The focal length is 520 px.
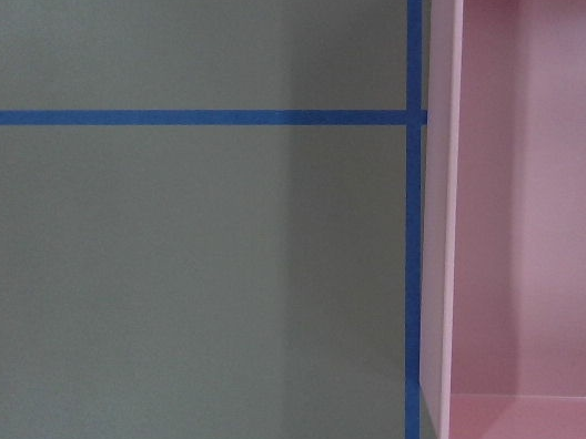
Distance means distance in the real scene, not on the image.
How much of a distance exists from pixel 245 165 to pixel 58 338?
6.95 inches

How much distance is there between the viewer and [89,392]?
1.182ft

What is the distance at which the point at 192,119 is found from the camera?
0.354m

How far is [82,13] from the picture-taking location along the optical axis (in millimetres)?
356

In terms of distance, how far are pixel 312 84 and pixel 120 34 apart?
0.440 feet

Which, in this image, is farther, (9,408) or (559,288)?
(9,408)

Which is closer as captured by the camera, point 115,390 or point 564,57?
point 564,57

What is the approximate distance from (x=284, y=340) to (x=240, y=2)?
23.1cm

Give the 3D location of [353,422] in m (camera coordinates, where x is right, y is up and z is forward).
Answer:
(0.042, -0.140, 0.351)

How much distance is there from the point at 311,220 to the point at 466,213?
10.4cm

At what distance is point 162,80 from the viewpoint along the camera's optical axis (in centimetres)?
35.4

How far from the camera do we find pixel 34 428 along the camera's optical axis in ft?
1.189

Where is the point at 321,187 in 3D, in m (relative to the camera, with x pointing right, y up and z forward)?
(0.019, 0.021, 0.350)

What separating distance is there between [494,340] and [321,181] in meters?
0.159

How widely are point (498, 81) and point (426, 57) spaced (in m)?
0.050

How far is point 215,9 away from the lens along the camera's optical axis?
1.152ft

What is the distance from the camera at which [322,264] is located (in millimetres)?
351

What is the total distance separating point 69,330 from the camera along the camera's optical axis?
360 millimetres

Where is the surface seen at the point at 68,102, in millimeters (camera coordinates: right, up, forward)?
(-153, 80, 358)

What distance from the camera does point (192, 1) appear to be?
1.154 feet
